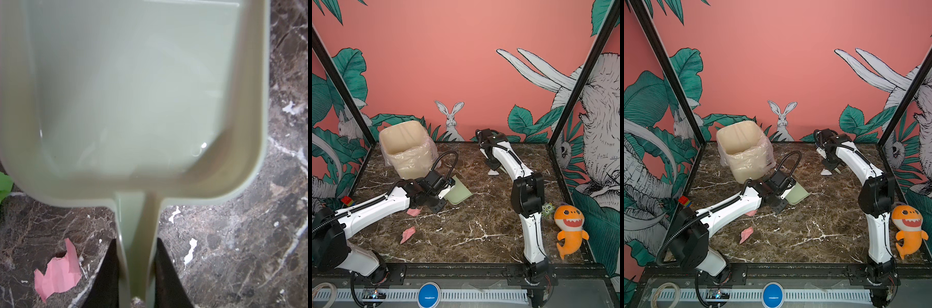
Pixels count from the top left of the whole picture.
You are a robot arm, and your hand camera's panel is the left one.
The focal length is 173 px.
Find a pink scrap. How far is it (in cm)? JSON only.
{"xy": [57, 274], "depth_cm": 21.2}
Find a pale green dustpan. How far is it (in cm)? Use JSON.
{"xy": [129, 93], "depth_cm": 9.6}
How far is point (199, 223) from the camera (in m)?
0.196
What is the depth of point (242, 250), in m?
0.193
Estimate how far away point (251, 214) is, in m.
0.190
